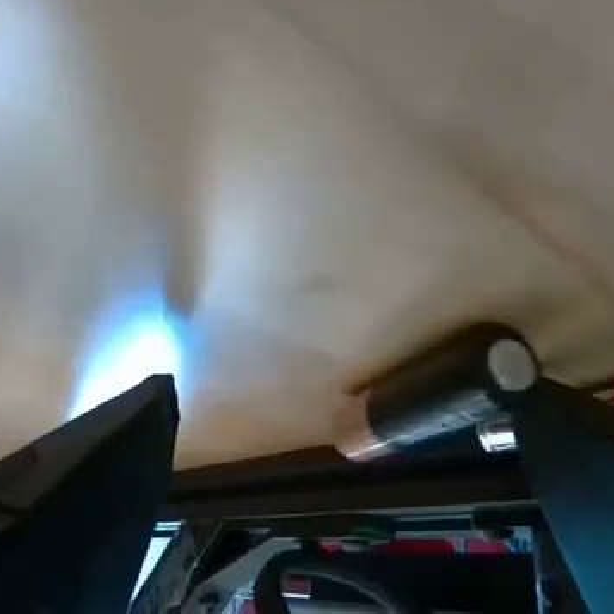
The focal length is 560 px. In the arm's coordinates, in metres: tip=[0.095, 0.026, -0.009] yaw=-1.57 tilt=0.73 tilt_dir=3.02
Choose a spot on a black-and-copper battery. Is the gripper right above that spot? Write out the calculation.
Black-and-copper battery: at (444, 392)
Going straight down, the gripper lands at: (358, 373)
Gap right in the picture ≈ 0.014 m
Gap up in the picture ≈ 0.013 m (measured in the arm's xy plane; from this camera angle, the point appears below the landing spot)
Picture right, in the arm's axes = (cos(yaw), sin(yaw)) = (cos(-1.57), sin(-1.57)) = (0.001, -1.000)
Picture up, in the arm's axes = (-sin(yaw), cos(yaw)) = (1.000, 0.001)
Move = gap right × picture right + gap up × picture up = 0.014 × (0.001, -1.000) + 0.013 × (1.000, 0.001) = (0.013, -0.014) m
Goal = tip + move = (0.095, 0.026) + (0.013, -0.014) = (0.108, 0.012) m
Length of the move = √(0.013² + (-0.014)²) = 0.019 m
Lined up (within 0.02 m)? 0.019 < 0.02, so yes
